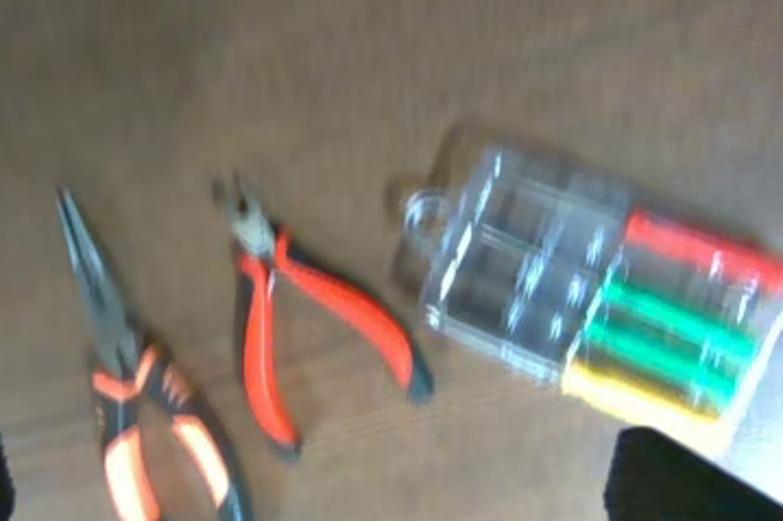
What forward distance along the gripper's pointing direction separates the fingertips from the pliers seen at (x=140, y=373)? 15.9 centimeters
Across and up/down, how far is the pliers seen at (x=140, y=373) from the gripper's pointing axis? left 6.8 centimeters, down 11.0 centimeters
